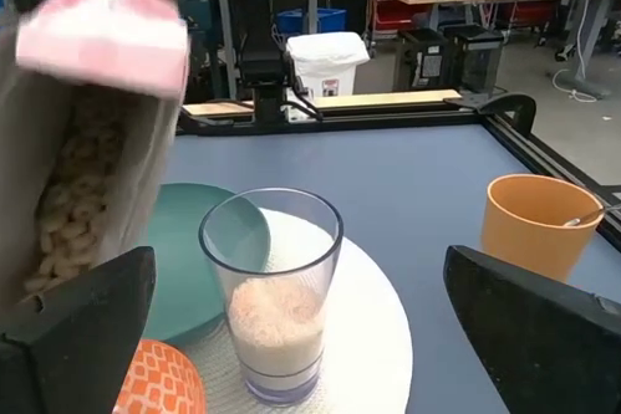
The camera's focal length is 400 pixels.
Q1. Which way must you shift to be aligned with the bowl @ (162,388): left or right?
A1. Left.

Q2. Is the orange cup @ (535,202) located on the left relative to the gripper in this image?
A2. No.

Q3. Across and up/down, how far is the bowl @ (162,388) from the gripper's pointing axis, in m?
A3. Left 0.068 meters, down 0.136 meters.

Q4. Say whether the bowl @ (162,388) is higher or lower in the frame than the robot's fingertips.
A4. Lower.

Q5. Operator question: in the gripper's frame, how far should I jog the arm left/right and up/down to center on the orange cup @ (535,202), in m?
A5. Right 0.228 meters, down 0.073 meters.

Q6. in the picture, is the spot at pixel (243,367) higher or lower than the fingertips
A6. Lower.

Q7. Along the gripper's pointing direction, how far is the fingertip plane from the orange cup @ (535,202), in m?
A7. 0.225 meters.

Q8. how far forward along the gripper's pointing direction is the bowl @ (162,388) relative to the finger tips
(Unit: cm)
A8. 8.5 centimeters.

